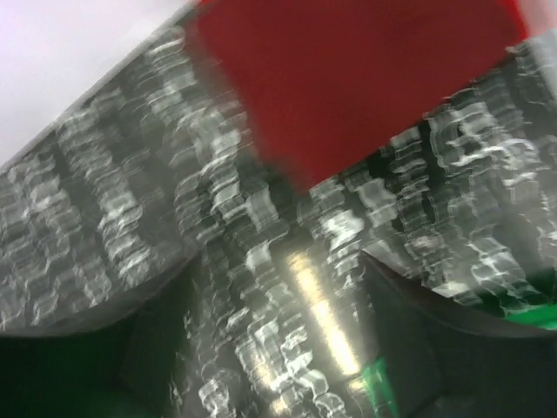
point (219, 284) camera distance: 51.2 centimeters
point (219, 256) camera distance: 50.5 centimeters
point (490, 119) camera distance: 35.4 centimeters
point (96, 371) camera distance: 6.1 centimeters
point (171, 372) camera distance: 10.1 centimeters
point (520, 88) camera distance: 34.0 centimeters
